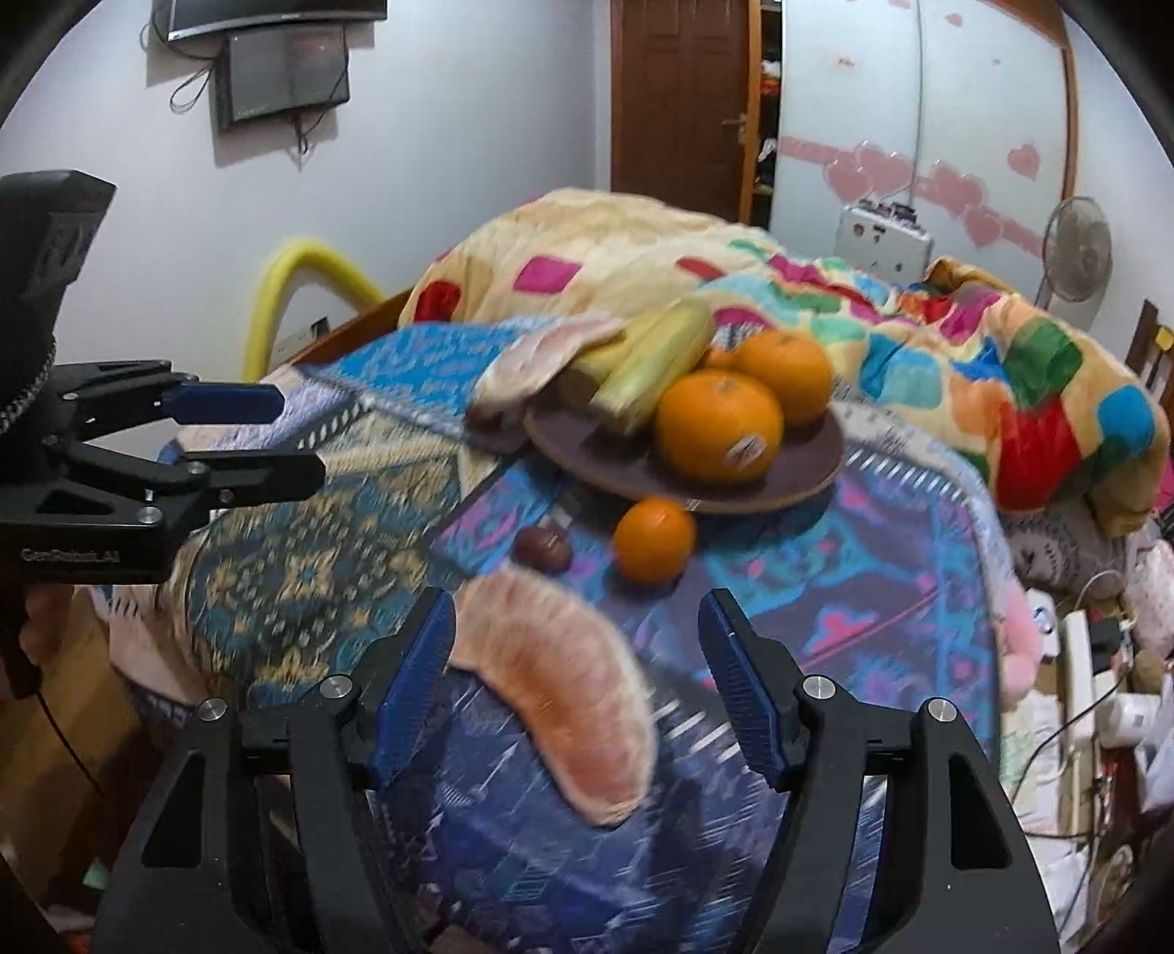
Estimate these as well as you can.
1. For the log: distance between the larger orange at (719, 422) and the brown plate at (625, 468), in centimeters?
5.5 centimeters.
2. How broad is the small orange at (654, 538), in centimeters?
3.0 centimeters.
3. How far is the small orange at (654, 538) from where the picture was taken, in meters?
0.167 meters.
